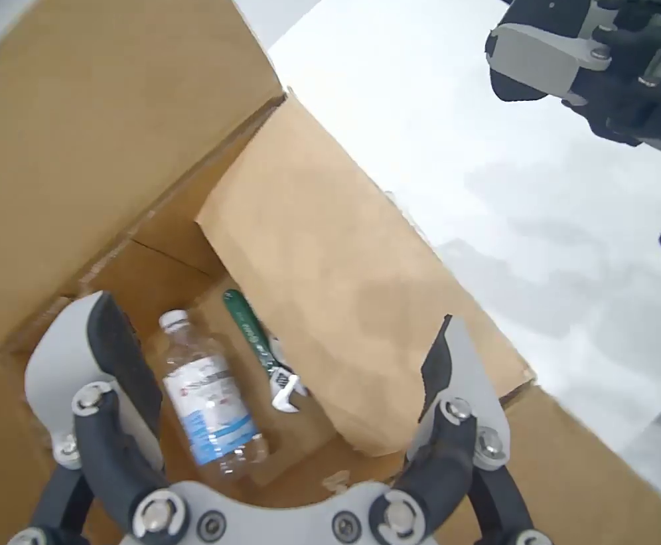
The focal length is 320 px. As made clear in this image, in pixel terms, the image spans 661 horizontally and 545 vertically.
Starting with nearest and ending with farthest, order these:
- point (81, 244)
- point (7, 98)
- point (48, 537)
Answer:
point (48, 537) < point (7, 98) < point (81, 244)

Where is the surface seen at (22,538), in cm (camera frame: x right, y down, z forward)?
(-6.5, 5.6, 4.9)

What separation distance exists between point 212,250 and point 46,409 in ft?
0.829

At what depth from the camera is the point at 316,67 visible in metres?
0.411

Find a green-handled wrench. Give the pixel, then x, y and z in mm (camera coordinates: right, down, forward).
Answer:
(259, 354), at (-78, 90, 340)

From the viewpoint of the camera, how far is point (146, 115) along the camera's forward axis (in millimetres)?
195

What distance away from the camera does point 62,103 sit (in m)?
0.172

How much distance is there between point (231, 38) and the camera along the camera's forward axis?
0.657 feet

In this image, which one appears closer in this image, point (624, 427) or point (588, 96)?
point (588, 96)

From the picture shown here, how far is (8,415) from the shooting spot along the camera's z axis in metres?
0.181

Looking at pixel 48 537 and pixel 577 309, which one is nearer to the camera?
pixel 48 537

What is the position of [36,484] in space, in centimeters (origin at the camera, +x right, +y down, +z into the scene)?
(-20.0, 14.5, 16.8)

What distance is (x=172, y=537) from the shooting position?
48 millimetres

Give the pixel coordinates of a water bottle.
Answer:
(210, 401)

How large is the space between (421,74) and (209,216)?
0.310m

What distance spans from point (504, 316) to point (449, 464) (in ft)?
1.002

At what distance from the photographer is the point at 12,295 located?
19.6 cm

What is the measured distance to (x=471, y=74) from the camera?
1.297 feet

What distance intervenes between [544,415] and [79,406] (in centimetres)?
20.2
